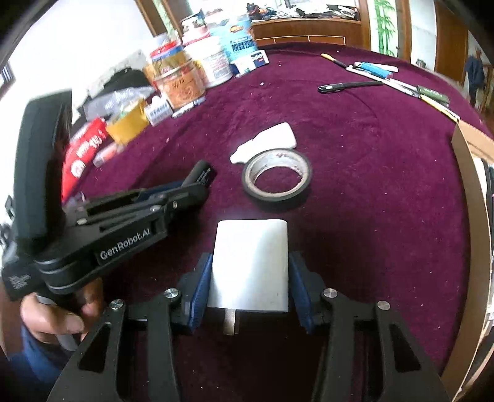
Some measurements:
Edge to edge, the white charger block at (249, 277) spans 4.4 cm.
